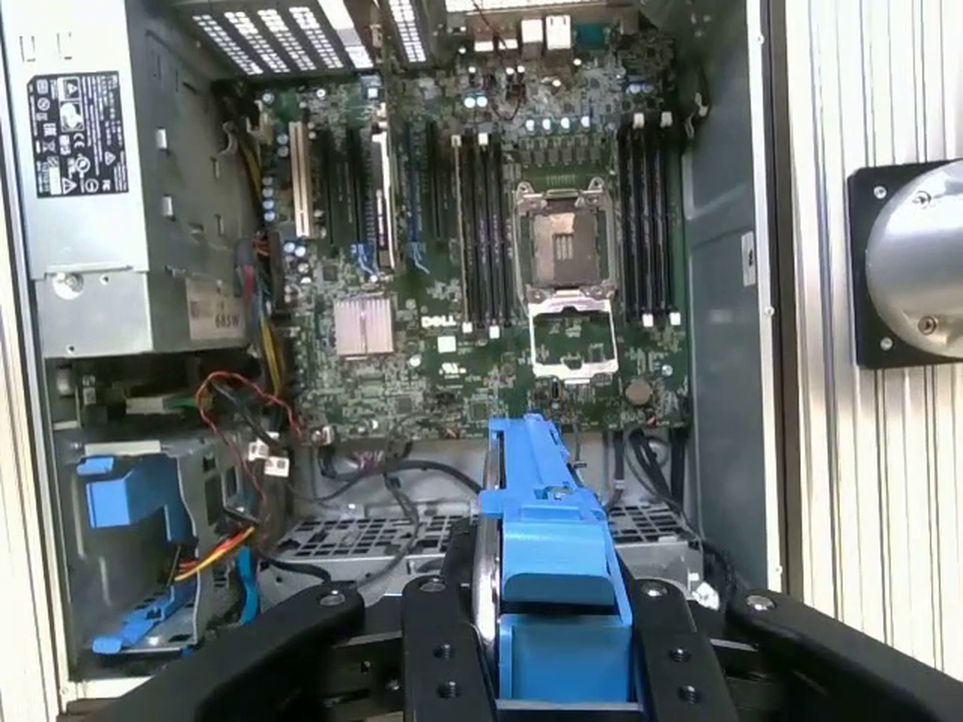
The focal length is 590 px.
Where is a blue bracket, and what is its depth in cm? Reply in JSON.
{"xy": [560, 563], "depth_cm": 9.4}
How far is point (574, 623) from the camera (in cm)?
9.1
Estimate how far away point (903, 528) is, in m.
0.48
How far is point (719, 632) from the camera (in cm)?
10.2
